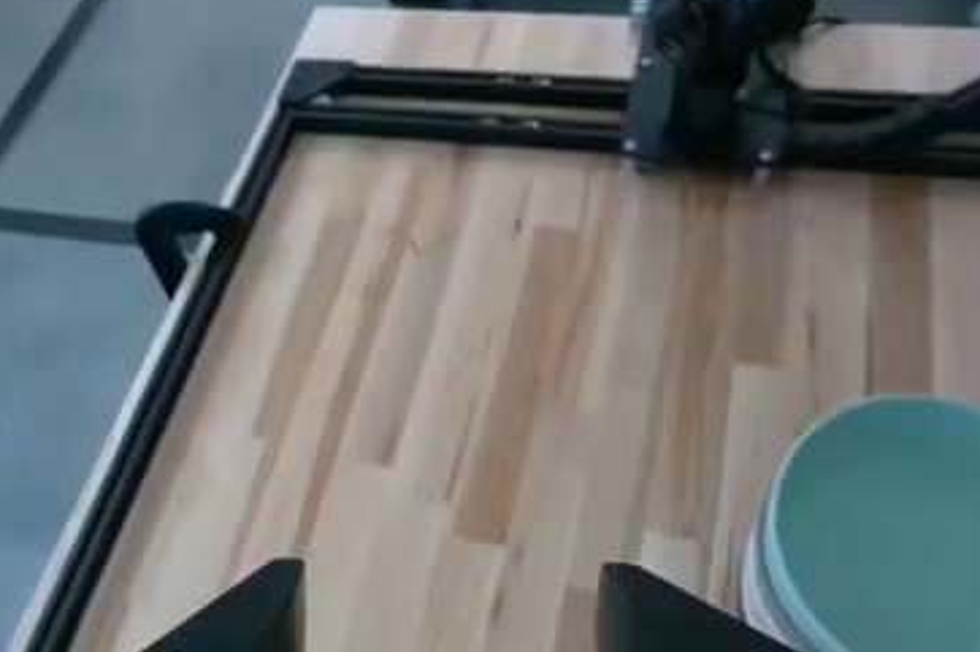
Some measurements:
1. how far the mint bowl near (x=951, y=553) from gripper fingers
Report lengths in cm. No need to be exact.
43
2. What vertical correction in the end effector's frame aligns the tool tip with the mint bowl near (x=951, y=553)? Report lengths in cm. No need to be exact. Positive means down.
14
